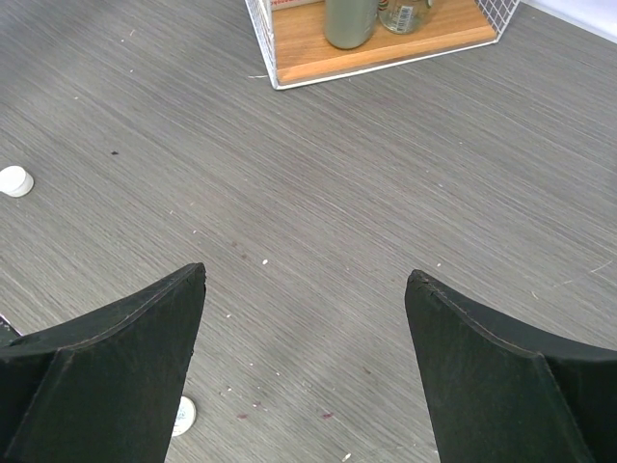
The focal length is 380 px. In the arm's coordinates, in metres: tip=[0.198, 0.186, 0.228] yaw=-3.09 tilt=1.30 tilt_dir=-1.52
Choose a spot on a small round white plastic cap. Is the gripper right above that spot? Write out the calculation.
Small round white plastic cap: at (15, 180)
Where the gripper would land: (309, 347)
Offset right in the image ≈ -0.307 m
Offset up in the image ≈ 0.163 m
Image right, in the arm's axes = (cos(yaw), sin(yaw)) = (cos(-3.09), sin(-3.09)) = (-0.999, -0.052)
Image up, in the arm's axes = (-sin(yaw), cos(yaw)) = (0.052, -0.999)
Move = offset right × image right + offset up × image up = -0.307 × (-0.999, -0.052) + 0.163 × (0.052, -0.999) = (0.315, -0.147) m
Target = tip + move = (0.198, 0.186) + (0.315, -0.147) = (0.513, 0.039) m
Distance to move = √(0.315² + (-0.147)²) = 0.348 m
Lined up (within 0.02 m)? 0.348 ≥ 0.02, so no
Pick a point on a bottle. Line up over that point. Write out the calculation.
Bottle: at (350, 18)
Where the gripper would land: (309, 347)
Offset right in the image ≈ 0.046 m
Offset up in the image ≈ 0.349 m
Image right, in the arm's axes = (cos(yaw), sin(yaw)) = (cos(-3.09), sin(-3.09)) = (-0.999, -0.052)
Image up, in the arm's axes = (-sin(yaw), cos(yaw)) = (0.052, -0.999)
Move = offset right × image right + offset up × image up = 0.046 × (-0.999, -0.052) + 0.349 × (0.052, -0.999) = (-0.028, -0.351) m
Target = tip + move = (0.198, 0.186) + (-0.028, -0.351) = (0.170, -0.165) m
Distance to move = √((-0.028)² + (-0.351)²) = 0.352 m
Already lined up (within 0.02 m)? 0.352 ≥ 0.02, so no
